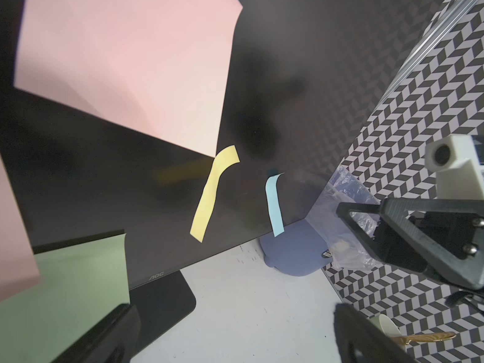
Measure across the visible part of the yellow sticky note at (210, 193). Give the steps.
True size ≈ 9.3 cm
Edge pixels: (191, 235), (234, 145)
Apparent size = √((234 − 191)² + (235 − 145)²) = 100 px
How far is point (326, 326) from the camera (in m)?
0.534
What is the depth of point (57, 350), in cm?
14.2
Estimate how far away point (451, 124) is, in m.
0.539
